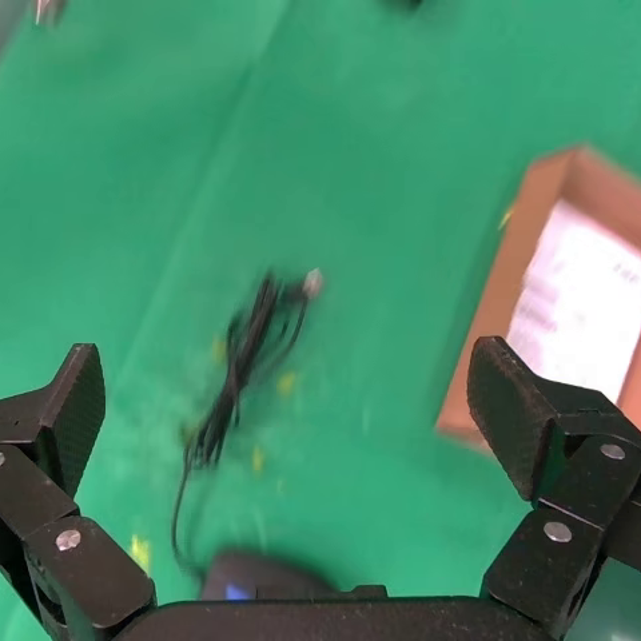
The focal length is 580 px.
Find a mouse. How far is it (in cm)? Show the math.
Location: (266, 577)
Opposite edges: (204, 575), (314, 573)
Size in pixels = sqrt((314 - 204)^2 + (575 - 573)^2) = 110 px
Physical size: about 8.1 cm
Depth = focal length * physical size / size in pixels = 580 * 8.1 / 110 = 42.7 cm
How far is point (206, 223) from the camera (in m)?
0.400
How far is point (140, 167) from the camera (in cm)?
38.6
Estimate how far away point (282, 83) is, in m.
0.419
